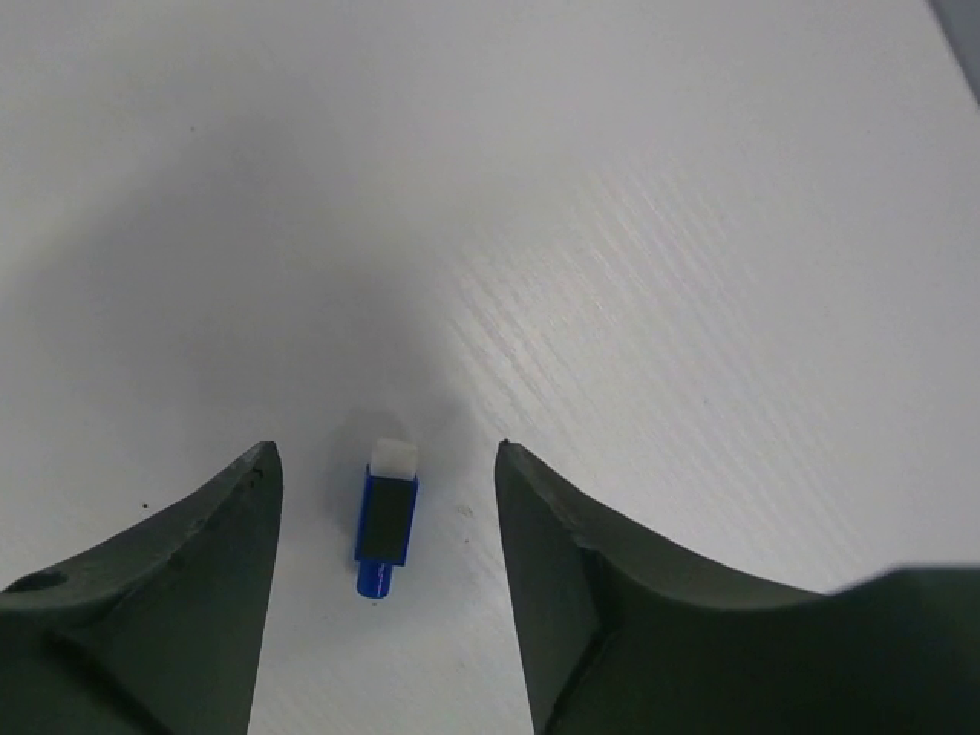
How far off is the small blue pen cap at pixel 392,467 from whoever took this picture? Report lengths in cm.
17.5 cm
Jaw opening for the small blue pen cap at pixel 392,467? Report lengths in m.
0.014 m
